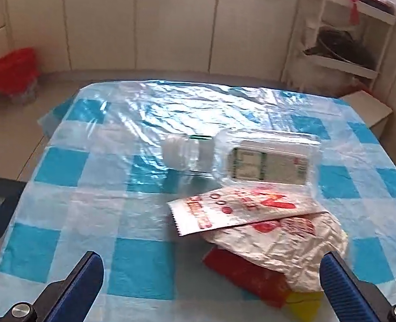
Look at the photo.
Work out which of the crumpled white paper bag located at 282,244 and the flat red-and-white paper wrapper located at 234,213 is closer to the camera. crumpled white paper bag
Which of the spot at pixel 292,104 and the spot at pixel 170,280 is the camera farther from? spot at pixel 292,104
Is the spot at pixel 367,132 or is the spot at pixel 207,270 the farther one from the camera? spot at pixel 367,132
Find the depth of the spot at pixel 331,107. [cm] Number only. 44.1
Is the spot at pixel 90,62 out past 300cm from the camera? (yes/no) no
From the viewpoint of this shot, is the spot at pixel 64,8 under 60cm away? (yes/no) no
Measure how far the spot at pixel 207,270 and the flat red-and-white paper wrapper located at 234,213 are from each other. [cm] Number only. 5.3
